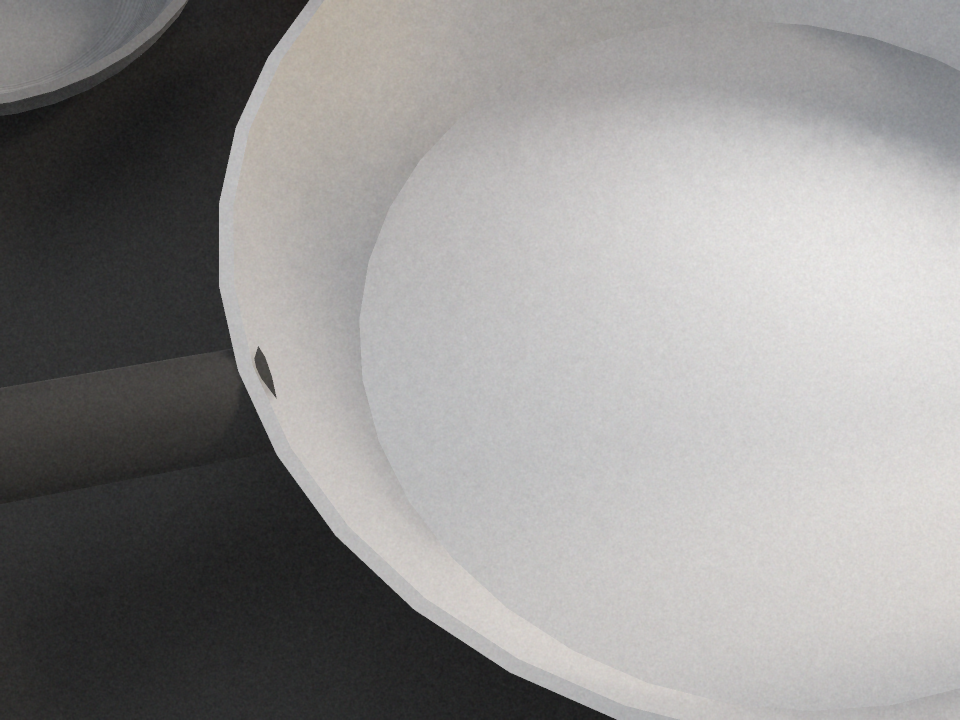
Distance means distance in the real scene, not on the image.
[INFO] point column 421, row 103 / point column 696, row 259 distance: 0.075 m.
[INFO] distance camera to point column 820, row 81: 0.463 m.
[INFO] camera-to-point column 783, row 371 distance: 0.416 m.
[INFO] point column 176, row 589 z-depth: 0.390 m.
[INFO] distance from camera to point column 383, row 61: 0.436 m.
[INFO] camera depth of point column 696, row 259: 0.433 m.
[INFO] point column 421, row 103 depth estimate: 0.447 m.
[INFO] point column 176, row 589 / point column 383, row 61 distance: 0.132 m.
